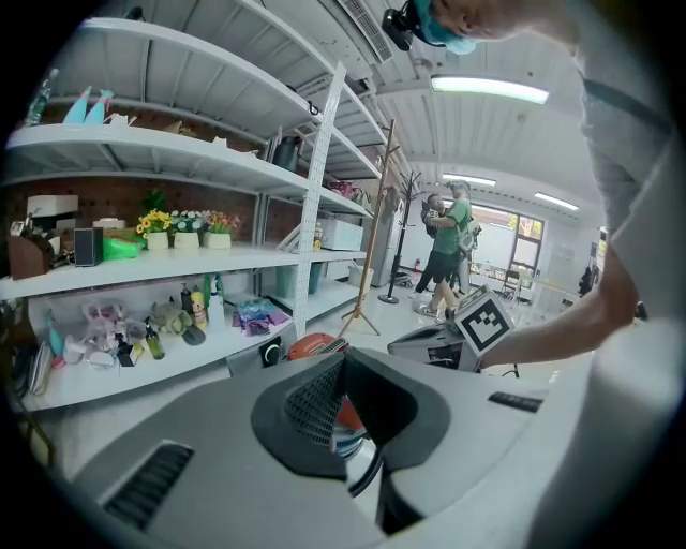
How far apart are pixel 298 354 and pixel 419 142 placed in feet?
12.771

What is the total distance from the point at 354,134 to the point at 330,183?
679 millimetres

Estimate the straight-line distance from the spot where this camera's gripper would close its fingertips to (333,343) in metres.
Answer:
0.343

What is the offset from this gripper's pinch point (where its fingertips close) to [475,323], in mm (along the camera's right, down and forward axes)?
(159, 10, 63)

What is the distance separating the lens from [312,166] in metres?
0.797

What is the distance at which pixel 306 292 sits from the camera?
1.033m

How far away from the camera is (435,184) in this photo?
14.711ft

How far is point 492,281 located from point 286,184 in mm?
6036

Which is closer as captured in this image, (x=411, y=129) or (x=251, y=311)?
(x=251, y=311)

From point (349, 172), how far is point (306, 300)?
1396 mm

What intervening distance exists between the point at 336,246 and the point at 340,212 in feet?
2.573

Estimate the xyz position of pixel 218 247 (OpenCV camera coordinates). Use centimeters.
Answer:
(-66.9, -14.4, 70.8)

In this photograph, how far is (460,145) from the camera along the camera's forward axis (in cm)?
220.5

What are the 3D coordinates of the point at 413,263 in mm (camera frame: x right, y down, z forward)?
(2220, -385, 5166)

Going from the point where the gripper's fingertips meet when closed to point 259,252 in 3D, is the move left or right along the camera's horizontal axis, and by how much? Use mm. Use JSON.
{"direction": "left", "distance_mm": 466}

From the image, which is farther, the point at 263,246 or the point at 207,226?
the point at 263,246

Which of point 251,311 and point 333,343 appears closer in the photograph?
point 333,343

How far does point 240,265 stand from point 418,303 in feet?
7.073

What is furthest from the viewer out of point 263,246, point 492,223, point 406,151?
point 492,223

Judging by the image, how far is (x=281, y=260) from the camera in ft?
2.653

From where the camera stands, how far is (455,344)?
194 millimetres

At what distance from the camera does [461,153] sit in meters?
2.455

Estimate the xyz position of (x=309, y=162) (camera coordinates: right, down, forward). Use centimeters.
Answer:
(-37.1, -111.7, 139.8)

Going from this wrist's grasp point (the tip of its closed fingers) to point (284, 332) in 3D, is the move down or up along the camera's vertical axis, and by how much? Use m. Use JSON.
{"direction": "down", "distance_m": 0.149}

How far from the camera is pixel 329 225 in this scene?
1.301m

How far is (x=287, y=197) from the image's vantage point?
1.304 m

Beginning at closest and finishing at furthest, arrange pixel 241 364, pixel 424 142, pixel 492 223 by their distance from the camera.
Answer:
pixel 241 364, pixel 424 142, pixel 492 223
